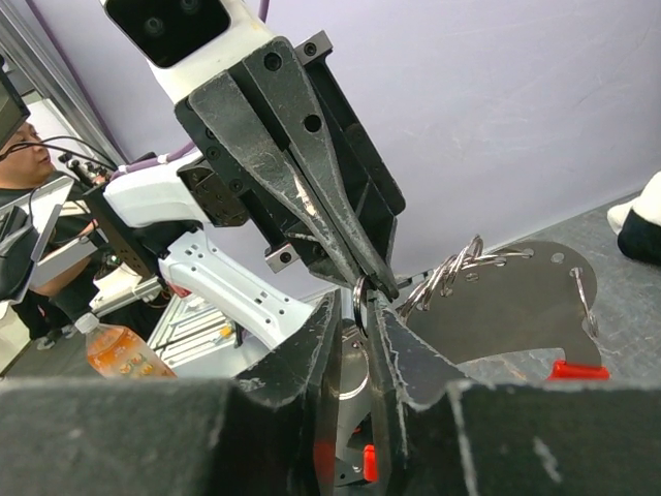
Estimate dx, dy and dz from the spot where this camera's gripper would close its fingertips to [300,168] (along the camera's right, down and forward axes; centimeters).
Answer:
(-2.0, -5.0, 3.7)

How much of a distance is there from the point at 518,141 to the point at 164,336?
84.1 cm

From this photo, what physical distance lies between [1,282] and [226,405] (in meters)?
0.620

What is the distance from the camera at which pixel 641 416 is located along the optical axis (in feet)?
0.101

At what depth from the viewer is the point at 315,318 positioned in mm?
118

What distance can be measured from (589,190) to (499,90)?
0.243m

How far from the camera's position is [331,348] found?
108 mm

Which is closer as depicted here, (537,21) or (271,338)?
(271,338)

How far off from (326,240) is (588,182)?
71.6 centimetres

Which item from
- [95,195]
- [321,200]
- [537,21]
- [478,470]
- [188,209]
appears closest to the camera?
[478,470]

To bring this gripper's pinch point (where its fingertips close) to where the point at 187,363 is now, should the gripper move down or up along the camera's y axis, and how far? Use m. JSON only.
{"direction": "down", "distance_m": 0.207}

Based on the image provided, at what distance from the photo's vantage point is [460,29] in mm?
627

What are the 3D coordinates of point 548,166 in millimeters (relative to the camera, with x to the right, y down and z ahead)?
(363, -135, 717)

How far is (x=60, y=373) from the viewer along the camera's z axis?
3.233 metres

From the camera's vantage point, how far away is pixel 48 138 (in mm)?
714

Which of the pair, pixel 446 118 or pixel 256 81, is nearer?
pixel 256 81

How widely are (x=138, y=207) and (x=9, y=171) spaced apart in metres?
1.302

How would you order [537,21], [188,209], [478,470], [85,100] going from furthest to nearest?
[85,100] → [537,21] → [188,209] → [478,470]

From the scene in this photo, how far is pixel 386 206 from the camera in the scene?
222mm

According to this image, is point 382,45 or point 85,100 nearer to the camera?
point 382,45

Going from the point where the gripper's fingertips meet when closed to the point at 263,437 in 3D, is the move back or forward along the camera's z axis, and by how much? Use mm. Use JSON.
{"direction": "back", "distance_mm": 102}

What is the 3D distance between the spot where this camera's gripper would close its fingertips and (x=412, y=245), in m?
0.677

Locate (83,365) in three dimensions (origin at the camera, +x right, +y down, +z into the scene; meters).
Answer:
(-1.694, 0.807, 3.161)

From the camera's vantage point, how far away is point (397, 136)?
711mm

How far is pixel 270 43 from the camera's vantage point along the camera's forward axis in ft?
0.627

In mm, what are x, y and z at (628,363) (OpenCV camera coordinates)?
(313, 121, 446)

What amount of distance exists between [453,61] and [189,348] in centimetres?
73.3
